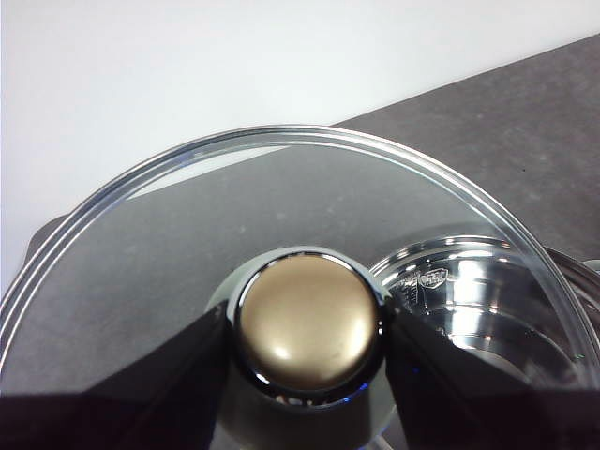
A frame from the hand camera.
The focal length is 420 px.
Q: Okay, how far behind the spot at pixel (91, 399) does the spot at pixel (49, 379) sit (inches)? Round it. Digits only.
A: 20
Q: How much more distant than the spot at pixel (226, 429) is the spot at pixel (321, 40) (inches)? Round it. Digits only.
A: 23
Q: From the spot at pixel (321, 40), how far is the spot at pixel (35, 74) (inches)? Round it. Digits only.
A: 17
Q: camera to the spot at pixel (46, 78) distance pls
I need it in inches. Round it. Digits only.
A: 25
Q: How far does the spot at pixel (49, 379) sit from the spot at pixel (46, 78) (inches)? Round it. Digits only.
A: 17
